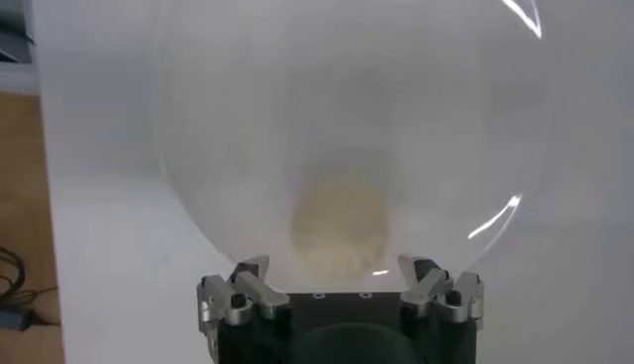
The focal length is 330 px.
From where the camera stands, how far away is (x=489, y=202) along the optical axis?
0.289 metres

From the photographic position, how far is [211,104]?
0.247 metres

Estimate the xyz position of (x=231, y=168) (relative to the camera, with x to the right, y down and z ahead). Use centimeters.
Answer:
(-7.0, -1.5, 25.7)

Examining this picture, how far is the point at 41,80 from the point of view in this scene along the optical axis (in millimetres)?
235

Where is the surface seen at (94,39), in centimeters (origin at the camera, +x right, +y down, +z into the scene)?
(-16.4, -10.9, 23.5)

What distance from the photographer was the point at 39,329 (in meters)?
0.982

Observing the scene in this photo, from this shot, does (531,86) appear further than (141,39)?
Yes

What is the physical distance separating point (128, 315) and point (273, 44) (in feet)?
0.810

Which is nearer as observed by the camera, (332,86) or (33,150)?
(332,86)

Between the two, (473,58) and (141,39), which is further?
(473,58)

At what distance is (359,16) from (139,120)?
0.611ft

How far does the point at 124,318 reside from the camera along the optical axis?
265mm

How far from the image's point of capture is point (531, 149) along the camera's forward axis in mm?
287

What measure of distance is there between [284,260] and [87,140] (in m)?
0.177

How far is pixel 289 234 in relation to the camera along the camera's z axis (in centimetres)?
27.0

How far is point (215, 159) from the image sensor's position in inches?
10.02

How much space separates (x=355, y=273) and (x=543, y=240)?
0.593 feet

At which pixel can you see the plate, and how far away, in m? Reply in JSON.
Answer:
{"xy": [198, 148], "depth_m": 0.251}
